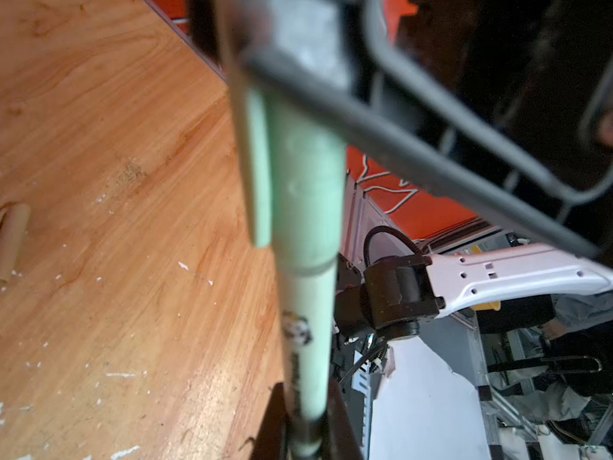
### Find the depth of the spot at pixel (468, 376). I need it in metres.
It's about 0.663 m away.

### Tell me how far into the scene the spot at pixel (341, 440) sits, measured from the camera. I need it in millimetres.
That's 71 mm.

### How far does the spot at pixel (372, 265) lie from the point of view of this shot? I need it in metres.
0.360 m from the camera.

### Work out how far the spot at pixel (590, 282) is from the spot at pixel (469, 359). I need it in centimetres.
Just about 46.6 cm.

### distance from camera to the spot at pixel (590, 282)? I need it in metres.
Roughly 0.310 m from the viewpoint.

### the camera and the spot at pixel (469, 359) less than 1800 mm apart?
Yes

